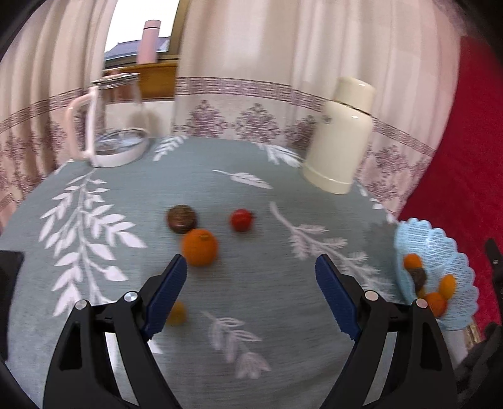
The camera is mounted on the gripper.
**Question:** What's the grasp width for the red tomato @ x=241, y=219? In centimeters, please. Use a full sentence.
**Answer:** Measured across, the red tomato @ x=241, y=219 comes to 3.0 centimeters.

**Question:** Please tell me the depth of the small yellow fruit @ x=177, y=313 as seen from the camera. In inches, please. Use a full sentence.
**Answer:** The camera is separated from the small yellow fruit @ x=177, y=313 by 5.2 inches.

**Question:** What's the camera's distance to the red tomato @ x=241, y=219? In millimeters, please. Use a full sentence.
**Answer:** In this image, the depth of the red tomato @ x=241, y=219 is roughly 240 millimeters.

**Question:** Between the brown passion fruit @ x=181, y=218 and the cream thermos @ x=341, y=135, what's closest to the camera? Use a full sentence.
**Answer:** The nearer to the camera, of the brown passion fruit @ x=181, y=218 and the cream thermos @ x=341, y=135, is the brown passion fruit.

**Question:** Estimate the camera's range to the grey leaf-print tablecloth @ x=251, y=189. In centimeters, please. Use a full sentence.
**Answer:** The grey leaf-print tablecloth @ x=251, y=189 is at a depth of 32.9 centimeters.

